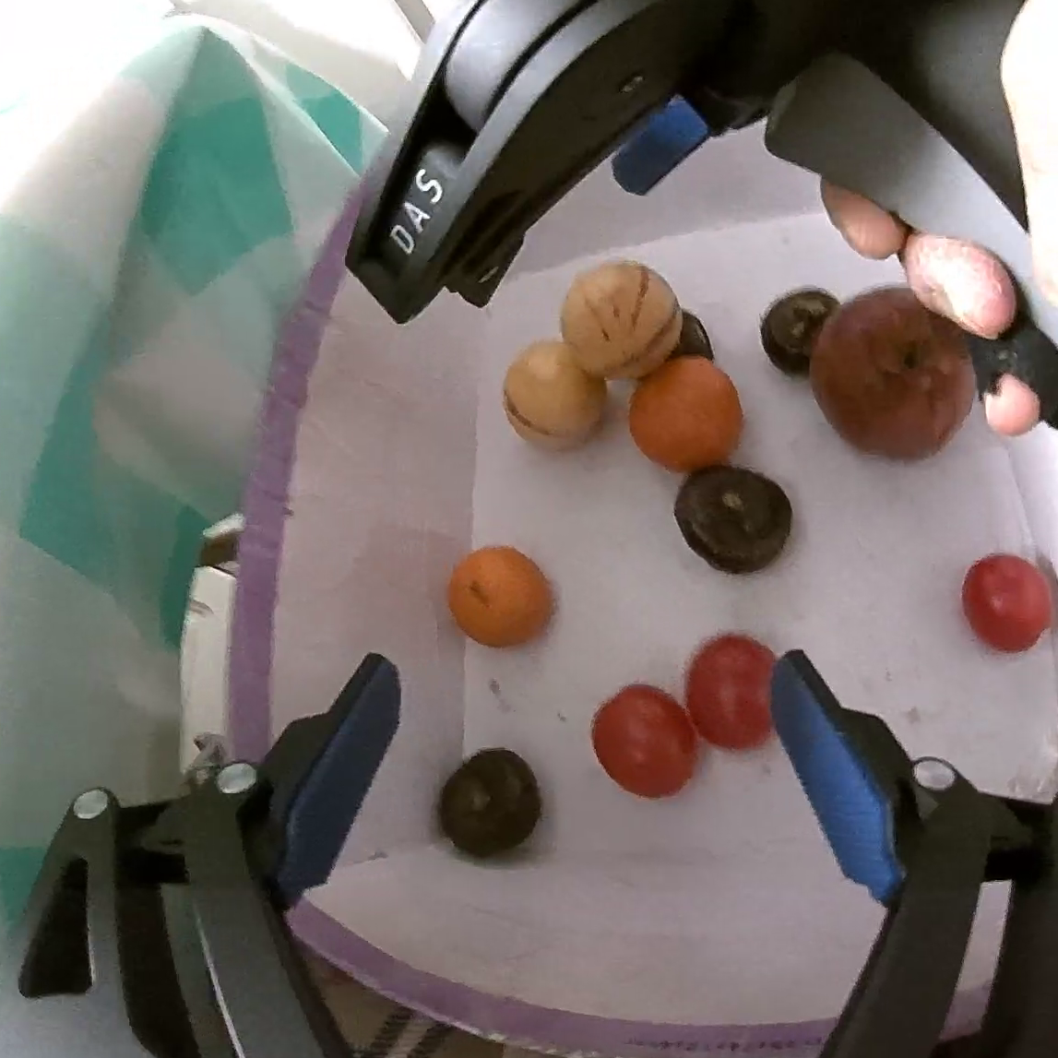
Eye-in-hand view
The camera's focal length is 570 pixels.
Q1. How wide do my fingers need to spread to hold the small orange at pixel (x=498, y=596)? [m] Round it. Tell me briefly.
A1. Approximately 0.04 metres.

Q2. How far is the dark round fruit at pixel (x=491, y=801) from where the picture was taken? [m] Round it. Answer in a sentence.
A2. The dark round fruit at pixel (x=491, y=801) sits about 0.18 metres away.

Q3. What distance is the dark flattened fruit at pixel (x=733, y=506) from the camera at? [m] Round it. Tell me briefly.
A3. 0.18 metres from the camera.

Q4. How wide do my fingers need to spread to hold the dark flattened fruit at pixel (x=733, y=506)? [m] Round it. Tell me briefly.
A4. Around 0.04 metres, I'd say.

Q5. Which sits closer to the camera, the large dark red apple at pixel (x=892, y=374) or the small orange at pixel (x=498, y=596), in this frame? Answer in a sentence.
A5. It looks like the large dark red apple is nearer.

Q6. How far is the white box at pixel (x=369, y=481) from where the picture was taken? [m] Round it. Answer in a sentence.
A6. It's 0.19 metres away.

